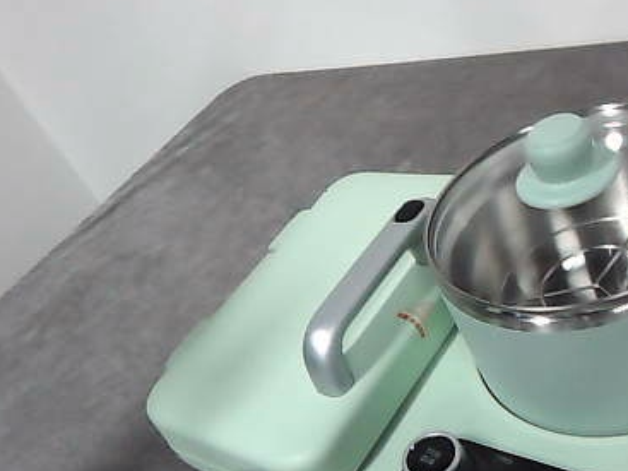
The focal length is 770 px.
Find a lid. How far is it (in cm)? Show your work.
Location: (589, 218)
Endpoints: (556, 115), (626, 310)
Size in the image = √((626 - 556)² + (310 - 115)²) = 207 px
Physical size ≈ 9.7 cm
Depth = focal length · physical size / size in the image = 770 · 9.7 / 207 = 36.1 cm
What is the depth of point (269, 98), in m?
1.034
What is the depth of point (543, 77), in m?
0.782
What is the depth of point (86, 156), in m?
1.596
